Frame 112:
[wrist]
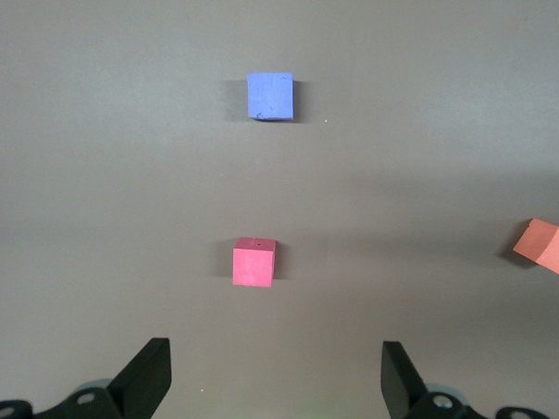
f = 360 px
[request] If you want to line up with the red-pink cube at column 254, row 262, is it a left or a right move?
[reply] Hmm, left.
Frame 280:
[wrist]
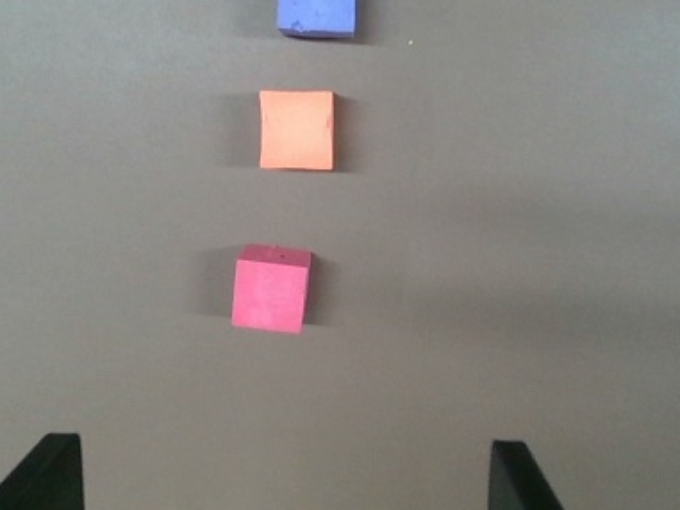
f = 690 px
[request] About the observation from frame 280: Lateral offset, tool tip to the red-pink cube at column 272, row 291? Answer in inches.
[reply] 1.6 inches left, approximately.
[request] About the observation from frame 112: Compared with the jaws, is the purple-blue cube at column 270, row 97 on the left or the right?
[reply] Left.
